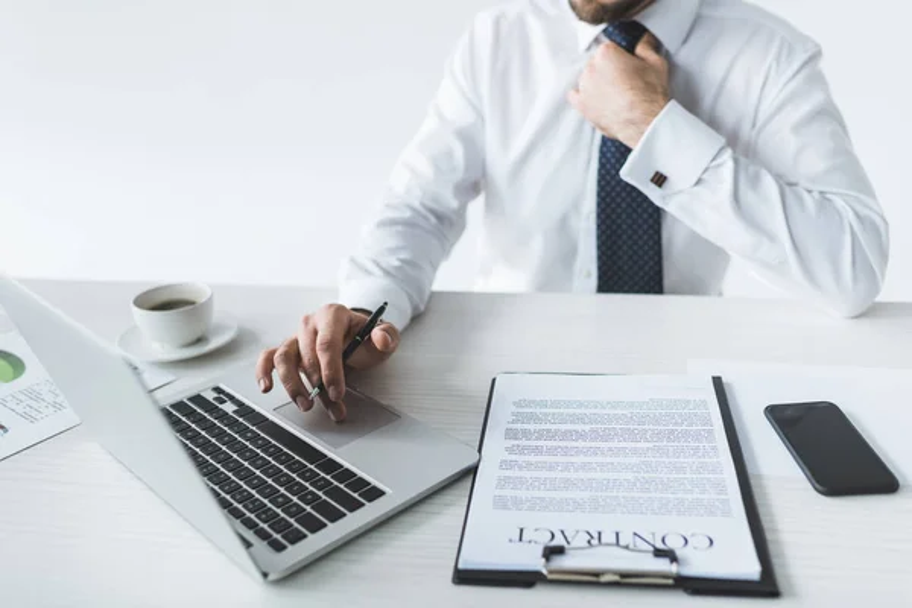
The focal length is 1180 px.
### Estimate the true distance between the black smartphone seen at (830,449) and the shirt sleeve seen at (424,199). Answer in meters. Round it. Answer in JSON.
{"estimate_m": 0.71}

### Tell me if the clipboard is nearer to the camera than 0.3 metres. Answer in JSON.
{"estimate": false}

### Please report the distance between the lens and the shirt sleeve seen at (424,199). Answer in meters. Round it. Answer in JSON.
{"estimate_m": 1.53}

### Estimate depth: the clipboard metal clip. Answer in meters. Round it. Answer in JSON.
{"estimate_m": 0.84}

